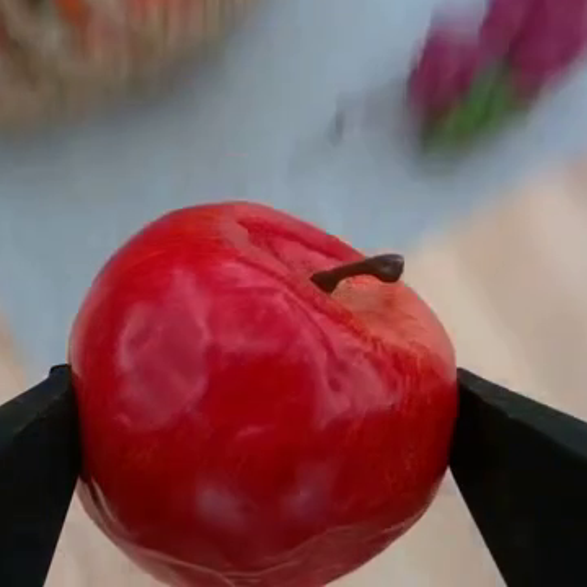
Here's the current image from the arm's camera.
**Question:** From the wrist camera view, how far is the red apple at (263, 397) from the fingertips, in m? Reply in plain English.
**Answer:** Straight-line range from the fingertips to the red apple at (263, 397): 0.030 meters.

